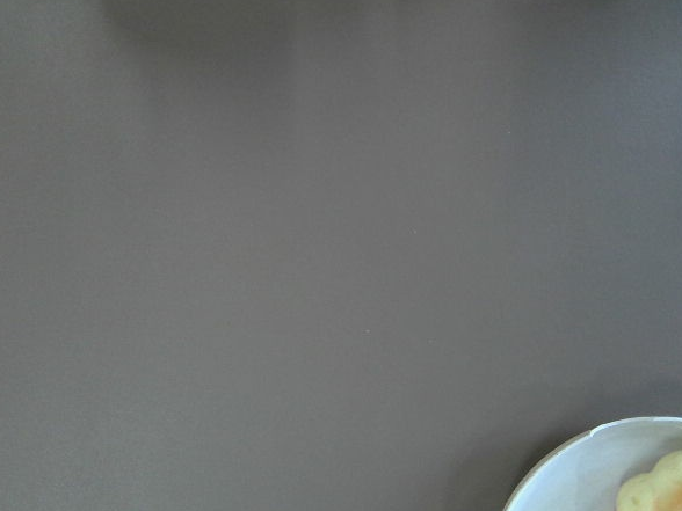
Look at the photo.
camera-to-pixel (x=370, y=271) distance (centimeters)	32.1
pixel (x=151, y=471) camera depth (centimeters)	33.0
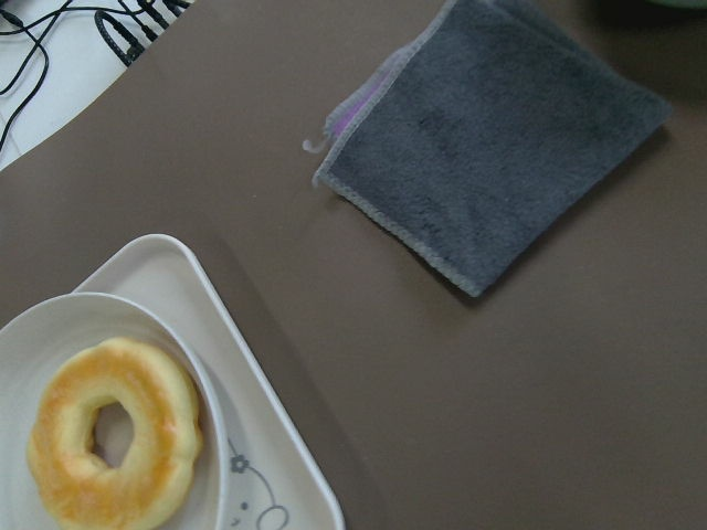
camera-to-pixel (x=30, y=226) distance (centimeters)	35.9
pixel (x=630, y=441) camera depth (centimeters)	22.8
